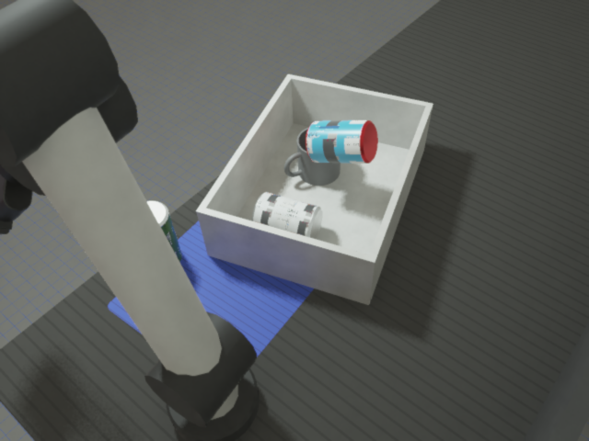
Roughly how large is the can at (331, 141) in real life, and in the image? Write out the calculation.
Actual size ≈ 12.5 cm
Edge pixels: (306, 141), (377, 141)
Size in the image = 377 − 306 = 71 px
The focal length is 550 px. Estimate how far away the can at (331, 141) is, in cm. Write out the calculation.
Depth = focal length × actual size / size in the image = 550 × 12.5 / 71 = 96.8 cm
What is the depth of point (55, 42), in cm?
41.0
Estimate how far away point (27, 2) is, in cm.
42.0
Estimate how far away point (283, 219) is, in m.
0.94
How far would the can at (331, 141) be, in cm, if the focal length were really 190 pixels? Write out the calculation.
Depth = focal length × actual size / size in the image = 190 × 12.5 / 71 = 33.5 cm
